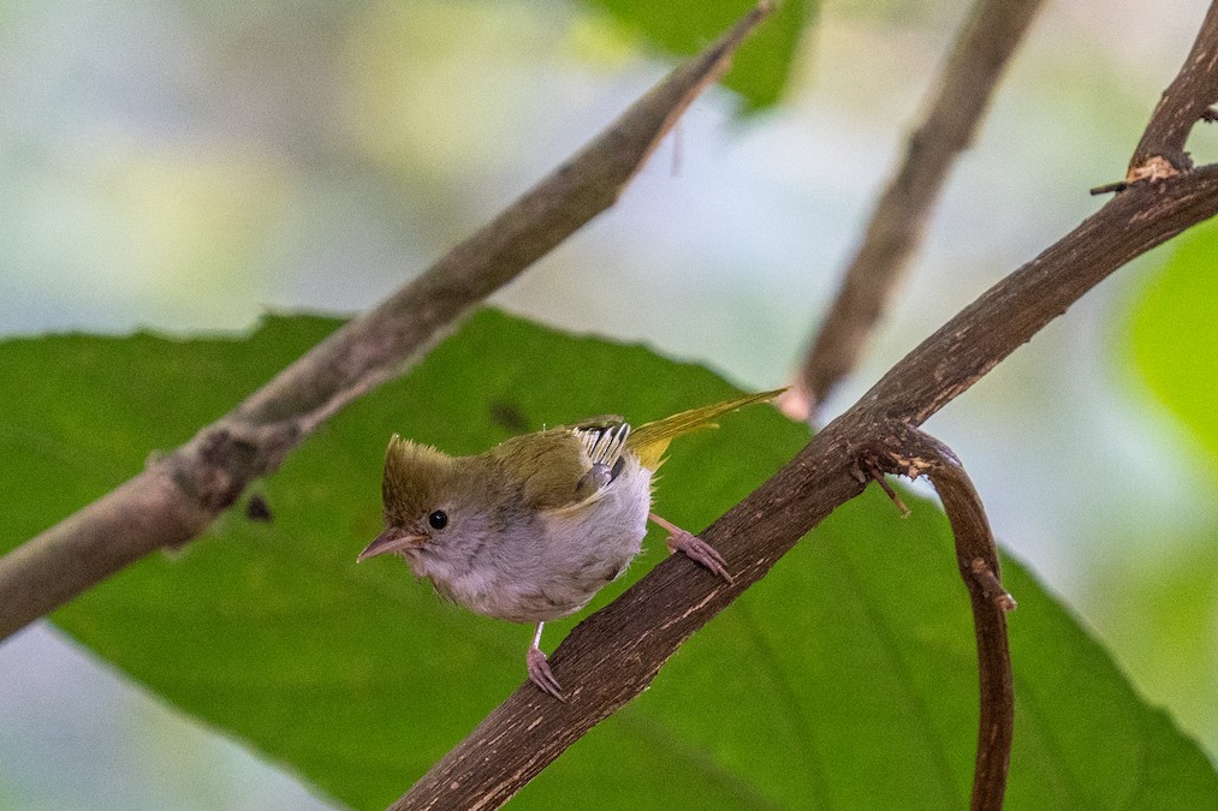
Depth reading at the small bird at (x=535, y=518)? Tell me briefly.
Estimated at 52.2 centimeters.

